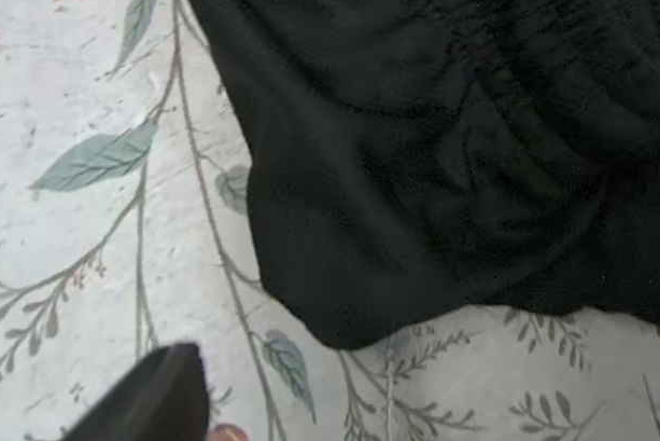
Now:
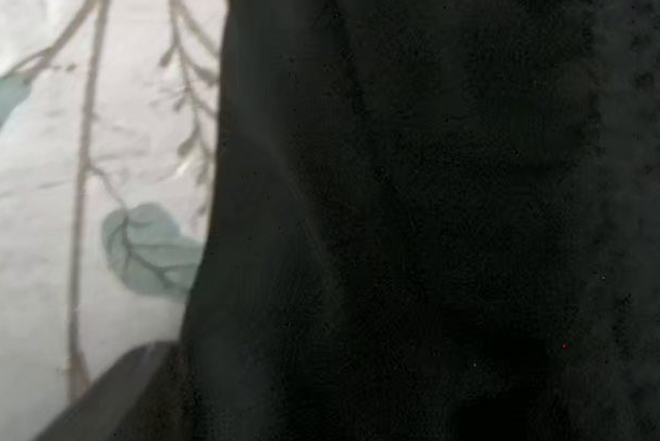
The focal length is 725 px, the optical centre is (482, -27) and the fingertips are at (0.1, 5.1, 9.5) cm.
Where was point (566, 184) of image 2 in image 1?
[417, 25]
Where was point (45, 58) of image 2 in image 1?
[160, 108]
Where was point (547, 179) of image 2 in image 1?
[404, 28]
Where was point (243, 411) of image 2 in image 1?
[290, 227]
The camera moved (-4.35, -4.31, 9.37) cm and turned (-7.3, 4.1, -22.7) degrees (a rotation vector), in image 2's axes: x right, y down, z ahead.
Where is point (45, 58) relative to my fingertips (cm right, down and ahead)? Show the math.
In image 1: (160, 108)
Lens distortion: small
With the camera's turn undone = (160, 108) rotated by (7.3, -4.1, 22.7) degrees = (88, -129)
Disparity in y = -129 - 58 = -187 px
Pixels from centre = -129 - (-27) = -102 px
Depth = (focal length * move down - pixels from centre * move ahead) / disparity = (725 * (-4.31) - (-102) * 9.37) / (-187) = (-3124.75 - (-955.74)) / (-187) = -2169.01 / (-187) = 11.6 cm
Right of the camera = (x - centre x) * depth / focal length = (45 - 482) * 11.6 / 725 = -7.0 cm
Down from the camera = (y - centre y) * depth / focal length = (58 - (-27)) * 11.6 / 725 = 1.4 cm
From the fingertips = (right, down, depth) - fingertips = (-7.0, 1.4, 11.6) - (0.1, 5.1, 9.5) = (-7.1, -3.7, 2.1) cm
Between the fingers? no
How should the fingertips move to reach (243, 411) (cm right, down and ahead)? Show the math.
In image 1: (290, 227)
Lens distortion: small
With the camera's turn undone = (290, 227) rotated by (7.3, -4.1, 22.7) degrees = (175, 32)
Disparity in y = 32 - 411 = -379 px
Pixels from centre = 32 - (-27) = 59 px
Depth = (focal length * move down - pixels from centre * move ahead) / disparity = (725 * (-4.31) - 59 * 9.37) / (-379) = (-3124.75 - 552.83) / (-379) = -3677.58 / (-379) = 9.7 cm
Right of the camera ~ -3.2 cm
Down from the camera ~ 5.4 cm
From the fingertips = (right, down, depth) - fingertips = (-3.2, 5.4, 9.7) - (0.1, 5.1, 9.5) = (-3.3, 0.3, 0.2) cm
Between the fingers? maybe
